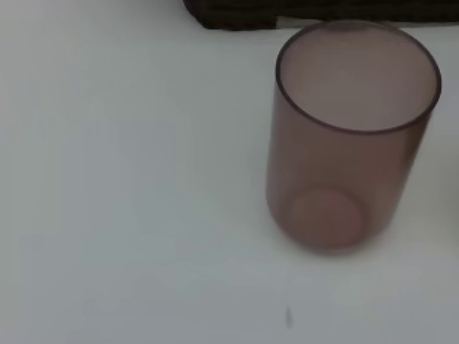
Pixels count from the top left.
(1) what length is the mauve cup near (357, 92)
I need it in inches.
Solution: Approx. 4.2 in.
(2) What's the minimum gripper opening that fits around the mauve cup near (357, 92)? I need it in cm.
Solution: Approx. 6.2 cm.
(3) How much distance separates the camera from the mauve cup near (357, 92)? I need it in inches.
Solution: Approx. 15.5 in.
